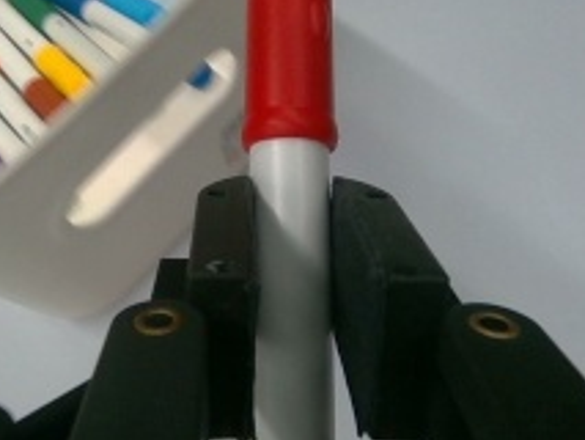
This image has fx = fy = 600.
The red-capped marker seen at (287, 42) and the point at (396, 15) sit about 24.8 centimeters from each other.
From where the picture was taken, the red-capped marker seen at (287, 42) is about 11.5 centimeters away.
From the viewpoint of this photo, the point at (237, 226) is 8.8 centimeters away.
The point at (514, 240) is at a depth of 29.3 centimeters.
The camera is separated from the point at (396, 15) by 34.1 centimeters.
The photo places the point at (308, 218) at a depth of 10.0 centimeters.
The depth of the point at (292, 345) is 9.3 centimeters.
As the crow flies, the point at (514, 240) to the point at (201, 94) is 17.5 centimeters.
